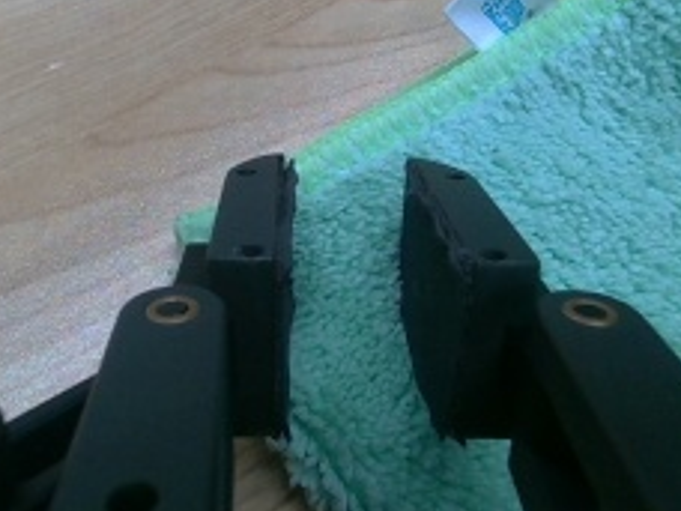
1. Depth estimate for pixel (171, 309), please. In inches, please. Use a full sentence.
The distance between the lens and pixel (171, 309) is 2.9 in.
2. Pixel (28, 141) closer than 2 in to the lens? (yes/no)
No
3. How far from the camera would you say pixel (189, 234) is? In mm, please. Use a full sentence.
Pixel (189, 234) has a depth from the camera of 108 mm.
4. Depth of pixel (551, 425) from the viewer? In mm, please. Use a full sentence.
Pixel (551, 425) lies at roughly 70 mm from the camera.
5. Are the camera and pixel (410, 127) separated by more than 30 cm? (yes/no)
No
